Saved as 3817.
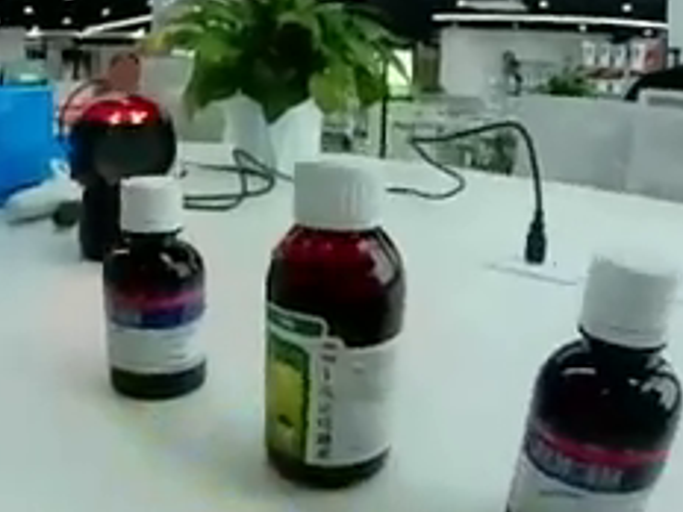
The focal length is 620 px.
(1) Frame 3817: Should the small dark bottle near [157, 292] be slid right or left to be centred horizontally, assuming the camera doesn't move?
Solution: right
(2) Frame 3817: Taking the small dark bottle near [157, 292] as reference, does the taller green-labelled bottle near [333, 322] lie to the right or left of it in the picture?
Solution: right
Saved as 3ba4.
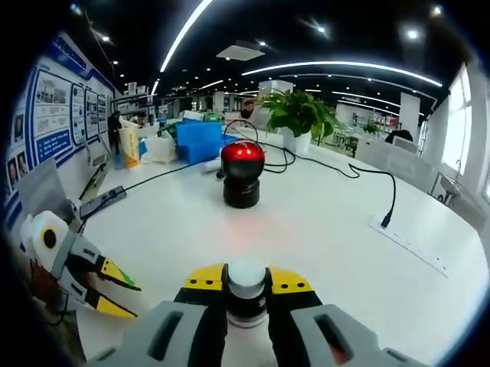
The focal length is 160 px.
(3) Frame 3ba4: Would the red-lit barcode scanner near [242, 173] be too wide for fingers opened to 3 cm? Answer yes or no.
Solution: yes
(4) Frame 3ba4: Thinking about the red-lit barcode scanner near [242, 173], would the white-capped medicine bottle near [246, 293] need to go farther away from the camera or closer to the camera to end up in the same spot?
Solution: farther
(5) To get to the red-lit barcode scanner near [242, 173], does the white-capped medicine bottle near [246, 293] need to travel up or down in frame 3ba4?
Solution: up
